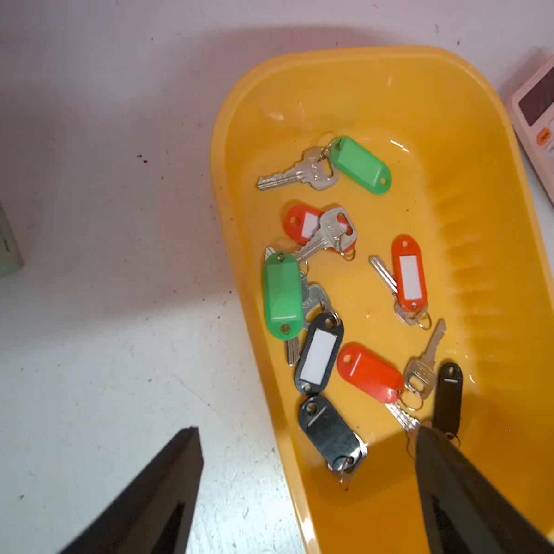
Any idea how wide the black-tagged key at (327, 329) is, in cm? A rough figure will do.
2 cm

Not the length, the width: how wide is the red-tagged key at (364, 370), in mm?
24 mm

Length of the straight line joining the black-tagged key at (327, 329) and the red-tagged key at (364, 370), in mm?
36 mm

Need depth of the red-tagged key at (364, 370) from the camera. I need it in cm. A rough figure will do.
20 cm

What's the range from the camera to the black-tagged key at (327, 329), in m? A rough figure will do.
0.20 m

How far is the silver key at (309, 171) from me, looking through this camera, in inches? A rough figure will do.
8 in

